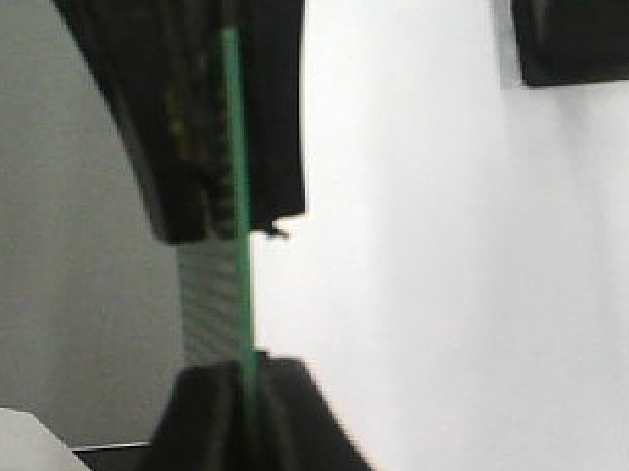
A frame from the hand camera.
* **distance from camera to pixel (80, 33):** 114 millimeters.
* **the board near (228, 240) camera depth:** 117 millimeters.
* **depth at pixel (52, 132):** 1301 millimeters.
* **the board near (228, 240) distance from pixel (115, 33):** 27 millimeters.
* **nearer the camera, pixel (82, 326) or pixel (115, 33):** Pixel (115, 33).
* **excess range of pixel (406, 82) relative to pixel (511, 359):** 46 millimeters.
